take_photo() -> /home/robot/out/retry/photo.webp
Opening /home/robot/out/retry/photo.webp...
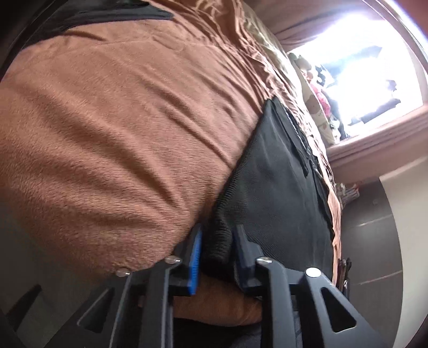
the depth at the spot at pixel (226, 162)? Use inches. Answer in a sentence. Relative to the camera, the spot at pixel (226, 162) sits at a depth of 6.5 in.
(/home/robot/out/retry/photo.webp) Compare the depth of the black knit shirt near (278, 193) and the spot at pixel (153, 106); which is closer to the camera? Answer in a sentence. Between the black knit shirt near (278, 193) and the spot at pixel (153, 106), the one that comes first in depth is the spot at pixel (153, 106).
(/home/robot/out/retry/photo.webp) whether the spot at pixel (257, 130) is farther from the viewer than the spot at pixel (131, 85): Yes
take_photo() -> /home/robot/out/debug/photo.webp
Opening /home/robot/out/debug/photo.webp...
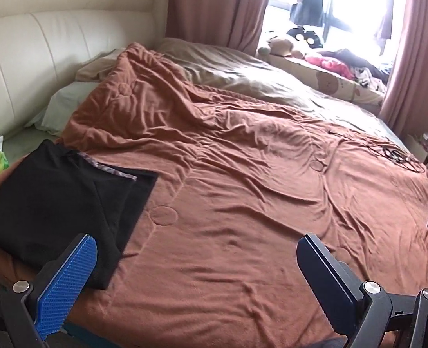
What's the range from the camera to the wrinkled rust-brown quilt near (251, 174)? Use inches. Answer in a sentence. The wrinkled rust-brown quilt near (251, 174) appears at a camera distance of 25.0 in.
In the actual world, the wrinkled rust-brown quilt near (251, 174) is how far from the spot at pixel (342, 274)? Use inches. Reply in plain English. Straight-line distance, the wrinkled rust-brown quilt near (251, 174) to the spot at pixel (342, 274): 22.1 in.
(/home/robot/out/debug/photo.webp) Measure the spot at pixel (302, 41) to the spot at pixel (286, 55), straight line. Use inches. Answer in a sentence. Measured in 3D, the distance from the spot at pixel (302, 41) to the spot at pixel (286, 55) is 17.5 in.
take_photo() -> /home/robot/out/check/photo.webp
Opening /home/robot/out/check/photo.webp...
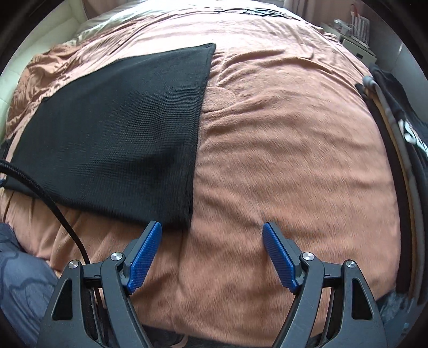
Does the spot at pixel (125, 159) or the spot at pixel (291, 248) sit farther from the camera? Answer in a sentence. Of the spot at pixel (125, 159) and the spot at pixel (291, 248), the one with the larger depth is the spot at pixel (125, 159).
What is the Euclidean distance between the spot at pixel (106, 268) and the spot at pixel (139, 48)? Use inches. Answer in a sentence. The straight-line distance between the spot at pixel (106, 268) and the spot at pixel (139, 48) is 21.6 in.
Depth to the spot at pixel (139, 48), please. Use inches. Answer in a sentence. The camera is separated from the spot at pixel (139, 48) by 13.6 in.
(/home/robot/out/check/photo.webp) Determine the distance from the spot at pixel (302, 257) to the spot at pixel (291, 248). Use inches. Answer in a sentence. In the real scene, the spot at pixel (302, 257) and the spot at pixel (291, 248) are separated by 0.4 in, point to point.
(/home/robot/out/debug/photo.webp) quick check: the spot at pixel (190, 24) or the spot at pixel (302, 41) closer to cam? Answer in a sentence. Comparing the spot at pixel (190, 24) with the spot at pixel (302, 41), the nearer to the camera is the spot at pixel (190, 24).
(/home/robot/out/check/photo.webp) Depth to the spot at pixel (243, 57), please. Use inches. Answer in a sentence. The spot at pixel (243, 57) is at a depth of 9.0 in.
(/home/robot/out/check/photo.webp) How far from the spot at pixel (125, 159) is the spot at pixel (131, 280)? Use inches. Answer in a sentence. The spot at pixel (125, 159) lies at a distance from the spot at pixel (131, 280) of about 5.0 in.
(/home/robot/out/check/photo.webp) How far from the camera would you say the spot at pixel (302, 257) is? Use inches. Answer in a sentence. Along the camera's viewing axis, the spot at pixel (302, 257) is 2.9 in out.
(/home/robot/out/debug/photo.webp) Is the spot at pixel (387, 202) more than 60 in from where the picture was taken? No
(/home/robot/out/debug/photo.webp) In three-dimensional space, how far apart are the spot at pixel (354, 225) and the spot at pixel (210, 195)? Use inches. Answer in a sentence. Measured point to point, the spot at pixel (354, 225) and the spot at pixel (210, 195) are 15.0 in apart.
